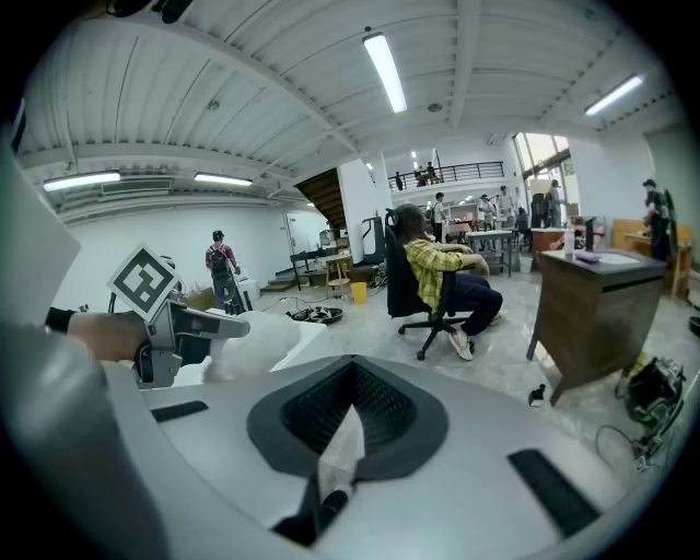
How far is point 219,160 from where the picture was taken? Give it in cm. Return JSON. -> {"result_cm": 188.9}
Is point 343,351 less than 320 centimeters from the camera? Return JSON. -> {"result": true}
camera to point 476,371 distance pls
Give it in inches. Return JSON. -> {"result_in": 33.5}
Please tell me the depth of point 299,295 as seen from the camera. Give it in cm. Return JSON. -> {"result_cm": 329.8}
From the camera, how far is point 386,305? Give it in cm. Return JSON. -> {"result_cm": 214.8}
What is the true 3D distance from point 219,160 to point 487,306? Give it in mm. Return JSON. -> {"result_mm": 3764}
